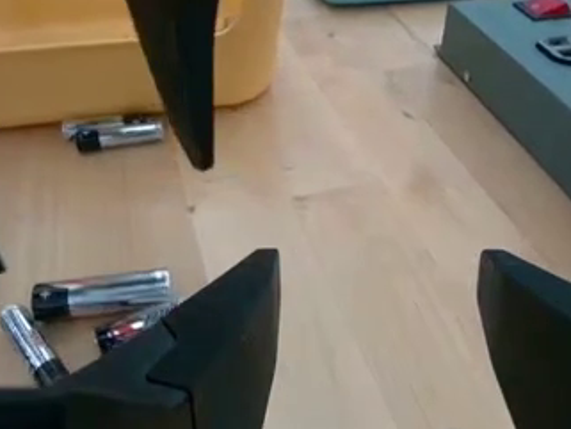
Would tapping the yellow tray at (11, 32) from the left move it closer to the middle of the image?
Yes.
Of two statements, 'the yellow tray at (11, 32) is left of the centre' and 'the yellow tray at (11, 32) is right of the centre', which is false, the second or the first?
The second.
